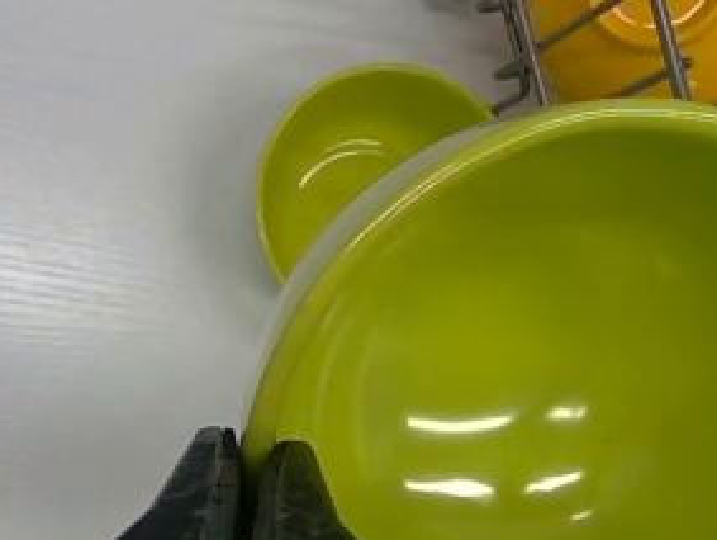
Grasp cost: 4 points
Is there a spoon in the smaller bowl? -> No, no spoon can be seen in it.
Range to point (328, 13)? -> 45.0 cm
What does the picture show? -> A gripper holds the rim of a big green bowl above a pale tabletop, with a smaller green bowl beneath it and an orange dish in a metal rack nearby.
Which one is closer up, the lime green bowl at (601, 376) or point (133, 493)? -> The lime green bowl at (601, 376)
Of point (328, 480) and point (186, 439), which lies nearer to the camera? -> Point (328, 480)
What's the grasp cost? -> 4 points
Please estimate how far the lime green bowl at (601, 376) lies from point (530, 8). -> 23.6 cm
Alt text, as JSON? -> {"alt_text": "Dark gripper jaws at the edge of a glossy green bowl, with a smaller bowl and a wire rack behind"}
